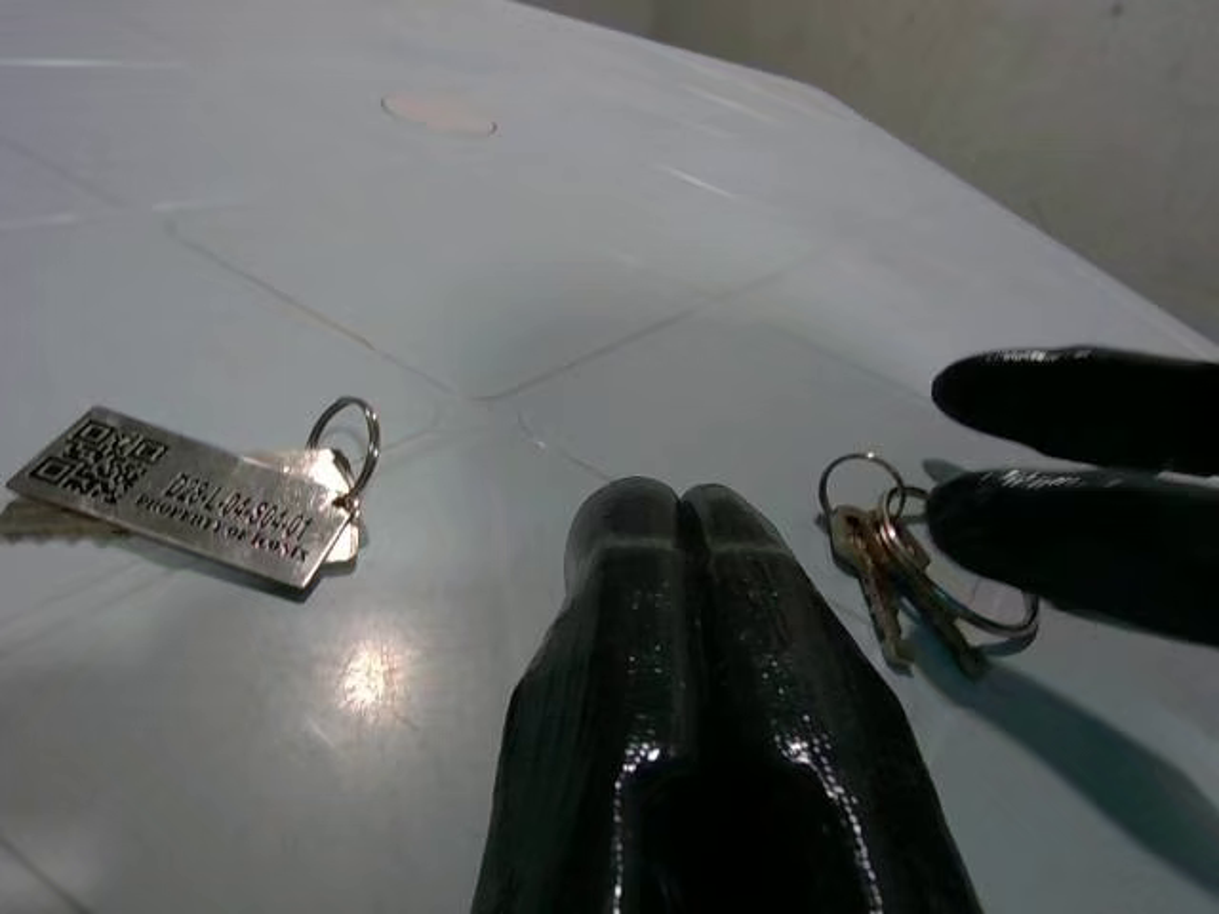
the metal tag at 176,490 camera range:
12.1 centimetres
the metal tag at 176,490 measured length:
4.7 centimetres
